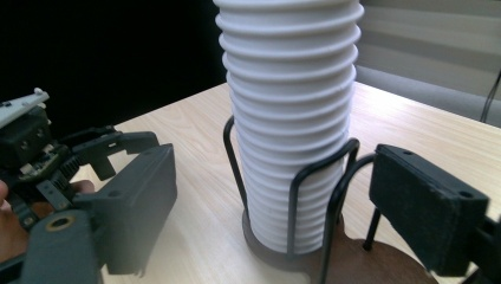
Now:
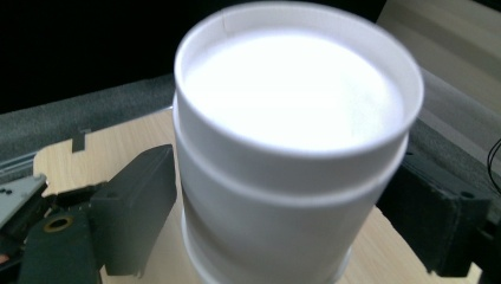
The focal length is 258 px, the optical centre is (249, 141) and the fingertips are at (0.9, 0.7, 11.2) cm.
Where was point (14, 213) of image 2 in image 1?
[12, 119]
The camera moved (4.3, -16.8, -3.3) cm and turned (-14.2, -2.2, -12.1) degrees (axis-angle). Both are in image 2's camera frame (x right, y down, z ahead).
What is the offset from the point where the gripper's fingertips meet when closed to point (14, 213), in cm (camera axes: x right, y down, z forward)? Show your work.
In image 1: (12, 119)
Lens distortion: small
Without the rotation = (12, 119) rotated by (14.2, 2.2, 12.1) degrees = (29, 2)
Disparity in y = 2 - 213 = -211 px
Pixels from centre = 2 - 141 = -139 px
Depth = (focal length * move down - pixels from centre * move ahead) / disparity = (258 * (-16.8) - (-139) * (-3.3)) / (-211) = (-4334.4 - 458.7) / (-211) = -4793.1 / (-211) = 22.7 cm
Right of the camera: about -20.9 cm
Down from the camera: about 6.4 cm
From the fingertips = (right, down, depth) - fingertips = (-20.9, 6.4, 22.7) - (0.9, 0.7, 11.2) = (-21.8, 5.7, 11.5) cm
Between the fingers? no
